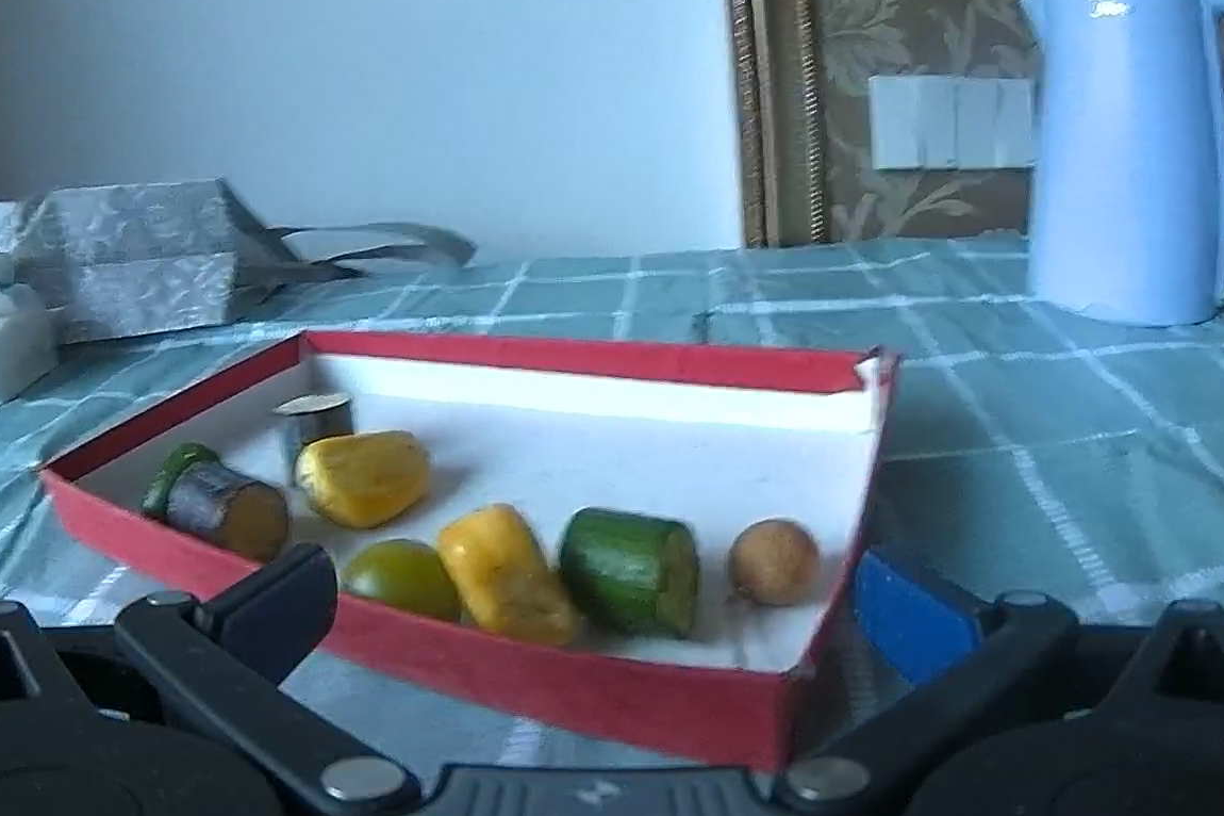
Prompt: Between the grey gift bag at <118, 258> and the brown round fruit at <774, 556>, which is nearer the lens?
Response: The brown round fruit.

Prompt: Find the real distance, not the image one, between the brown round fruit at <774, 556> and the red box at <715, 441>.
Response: 11.1 cm.

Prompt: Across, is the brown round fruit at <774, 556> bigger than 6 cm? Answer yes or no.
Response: No.

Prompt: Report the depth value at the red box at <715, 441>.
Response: 32.8 cm.

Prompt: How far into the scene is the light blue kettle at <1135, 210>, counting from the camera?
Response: 40.9 cm.

